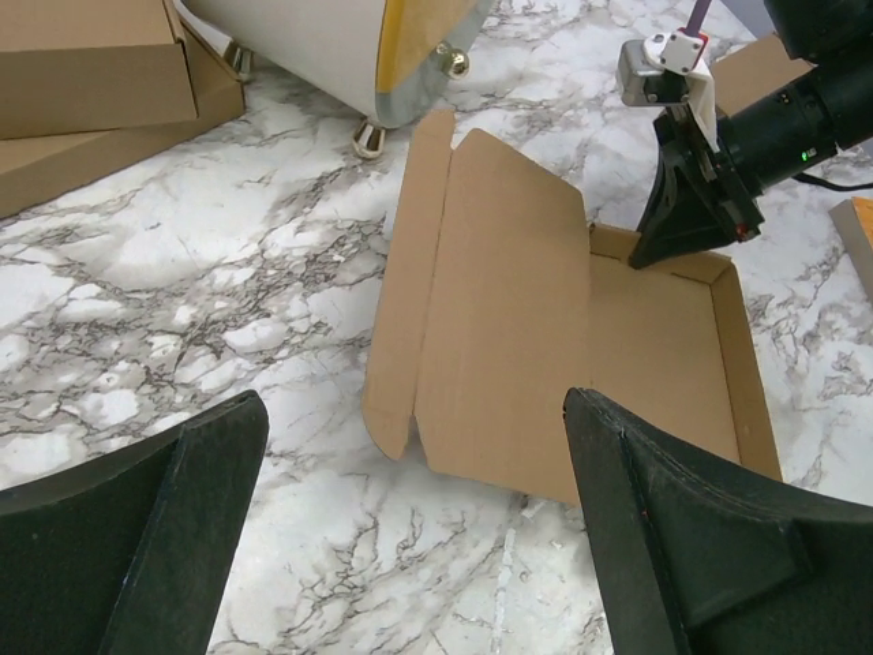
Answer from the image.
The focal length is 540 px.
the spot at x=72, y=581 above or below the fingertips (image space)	below
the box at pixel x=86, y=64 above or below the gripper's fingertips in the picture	above
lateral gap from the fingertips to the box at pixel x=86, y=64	19.8 centimeters to the left
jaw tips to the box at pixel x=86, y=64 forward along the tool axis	23.9 centimeters
